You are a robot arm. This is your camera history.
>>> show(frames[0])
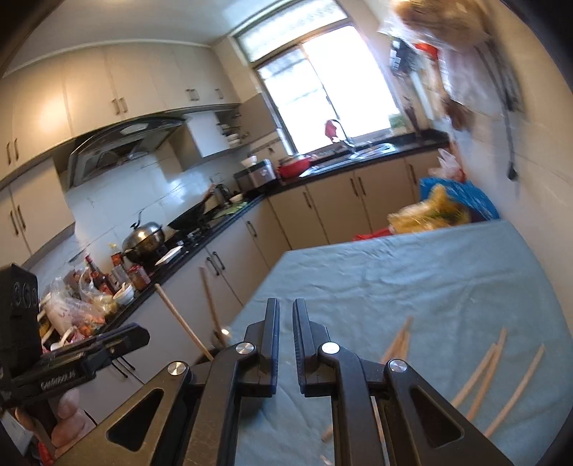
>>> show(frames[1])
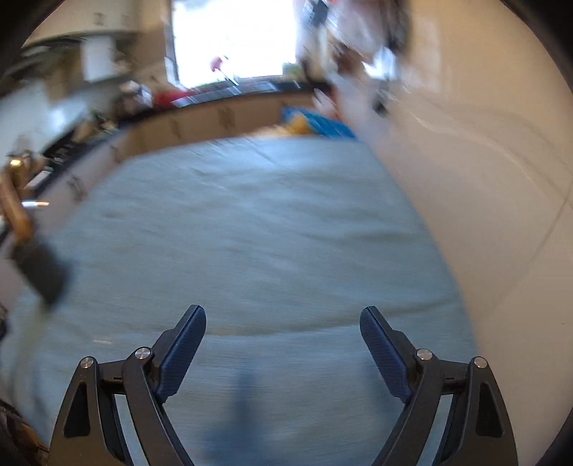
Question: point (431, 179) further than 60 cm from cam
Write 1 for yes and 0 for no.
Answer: 0

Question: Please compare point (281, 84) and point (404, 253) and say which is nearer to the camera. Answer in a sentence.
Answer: The nearer to the camera, of point (281, 84) and point (404, 253), is point (404, 253).

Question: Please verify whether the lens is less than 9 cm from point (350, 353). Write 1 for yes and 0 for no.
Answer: 0

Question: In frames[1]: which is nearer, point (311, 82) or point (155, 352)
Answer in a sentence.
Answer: Of point (311, 82) and point (155, 352), nearest the camera position is point (155, 352).

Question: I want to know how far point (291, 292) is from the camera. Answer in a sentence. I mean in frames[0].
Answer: Point (291, 292) lies at roughly 53 cm from the camera.

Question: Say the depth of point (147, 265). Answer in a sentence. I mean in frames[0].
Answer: Seen from the camera, point (147, 265) lies at a depth of 109 cm.

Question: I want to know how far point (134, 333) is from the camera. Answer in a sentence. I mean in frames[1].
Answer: Relative to the camera, point (134, 333) sits at a depth of 17 cm.

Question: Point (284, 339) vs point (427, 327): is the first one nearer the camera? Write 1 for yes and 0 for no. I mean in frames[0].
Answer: 0

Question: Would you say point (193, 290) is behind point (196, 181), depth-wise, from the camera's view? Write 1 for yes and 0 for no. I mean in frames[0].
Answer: 0

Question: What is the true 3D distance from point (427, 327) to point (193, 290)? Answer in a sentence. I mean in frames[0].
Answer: The actual distance between point (427, 327) and point (193, 290) is close to 109 cm.

